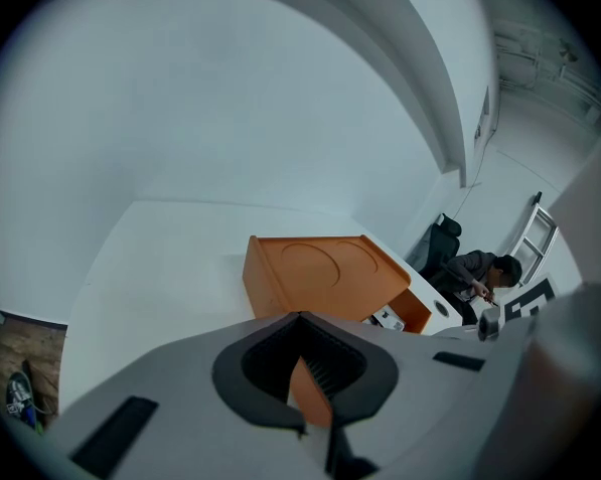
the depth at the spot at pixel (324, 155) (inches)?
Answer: 17.9 in or so.
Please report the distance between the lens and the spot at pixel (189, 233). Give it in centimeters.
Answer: The depth is 25.3 cm.
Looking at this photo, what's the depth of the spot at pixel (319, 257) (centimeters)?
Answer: 21.2 cm from the camera.
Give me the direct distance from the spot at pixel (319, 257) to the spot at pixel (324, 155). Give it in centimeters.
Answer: They're about 39.0 cm apart.
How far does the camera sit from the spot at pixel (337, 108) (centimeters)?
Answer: Looks like 36.8 cm.
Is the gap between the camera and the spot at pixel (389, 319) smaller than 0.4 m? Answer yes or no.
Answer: yes
